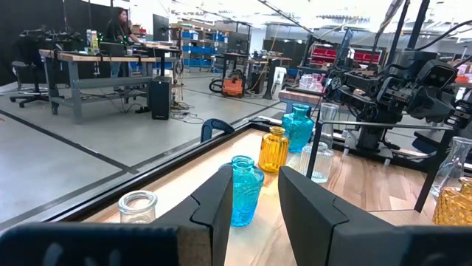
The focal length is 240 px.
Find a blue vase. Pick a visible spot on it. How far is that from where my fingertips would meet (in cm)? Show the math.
Where the fingertips would meet: at (259, 176), depth: about 11.0 cm
Blue vase: at (248, 174), depth: about 34.0 cm
Forward = object depth - fingertip depth = 34.0 - 11.0 = 23.0 cm
Right of the fingertips: about 0.5 cm
Down from the fingertips: about 3.7 cm
Total distance = sqrt(forward^2 + right^2 + down^2) = sqrt(23.0^2 + 0.5^2 + 3.7^2) = 23.3 cm
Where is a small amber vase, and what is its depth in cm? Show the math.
Position in the image: (274, 146)
Edge pixels: (270, 172), (277, 127)
Size in pixels = sqrt((277 - 270)^2 + (172 - 127)^2) = 46 px
True size: about 10.2 cm
Distance from the camera = focal length * true size / size in pixels = 240 * 10.2 / 46 = 53.2 cm
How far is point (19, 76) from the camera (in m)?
3.514
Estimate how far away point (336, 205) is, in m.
0.068
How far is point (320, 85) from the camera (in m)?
1.982
